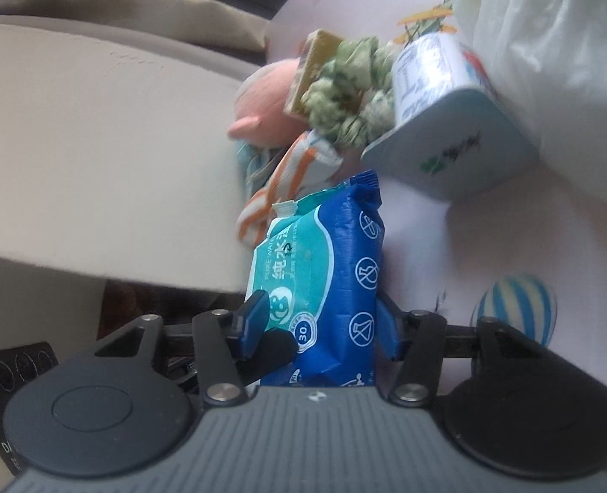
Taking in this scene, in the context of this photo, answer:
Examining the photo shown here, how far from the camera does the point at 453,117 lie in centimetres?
10.5

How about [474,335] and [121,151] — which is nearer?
[474,335]

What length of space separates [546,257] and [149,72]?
0.480m

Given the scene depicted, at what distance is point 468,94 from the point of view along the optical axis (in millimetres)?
94

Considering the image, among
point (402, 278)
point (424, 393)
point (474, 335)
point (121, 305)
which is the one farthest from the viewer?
point (121, 305)

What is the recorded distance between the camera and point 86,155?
31.8 centimetres

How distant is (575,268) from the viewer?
98 millimetres

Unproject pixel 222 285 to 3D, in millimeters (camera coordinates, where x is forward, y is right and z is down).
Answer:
(406, -106, 51)

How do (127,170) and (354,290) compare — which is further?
(127,170)

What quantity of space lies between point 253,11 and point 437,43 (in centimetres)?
59.9

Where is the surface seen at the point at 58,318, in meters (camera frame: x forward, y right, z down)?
(0.547, -0.551, 0.170)

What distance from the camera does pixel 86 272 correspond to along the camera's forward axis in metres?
0.314

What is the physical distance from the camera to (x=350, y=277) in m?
0.129

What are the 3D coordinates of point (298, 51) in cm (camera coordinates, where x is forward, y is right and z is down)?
(39.2, -1.0, -27.5)

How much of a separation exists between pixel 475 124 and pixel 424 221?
3.30 inches

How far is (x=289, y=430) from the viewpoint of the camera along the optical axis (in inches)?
1.98

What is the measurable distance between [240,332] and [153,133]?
369mm

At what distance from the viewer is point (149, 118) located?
364mm

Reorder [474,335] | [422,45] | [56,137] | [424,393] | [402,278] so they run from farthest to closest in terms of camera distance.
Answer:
[56,137]
[402,278]
[422,45]
[474,335]
[424,393]

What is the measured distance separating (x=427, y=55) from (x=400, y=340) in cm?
11.1

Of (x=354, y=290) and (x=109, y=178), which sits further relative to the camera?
(x=109, y=178)

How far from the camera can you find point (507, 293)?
5.06 inches

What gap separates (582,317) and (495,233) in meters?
0.063
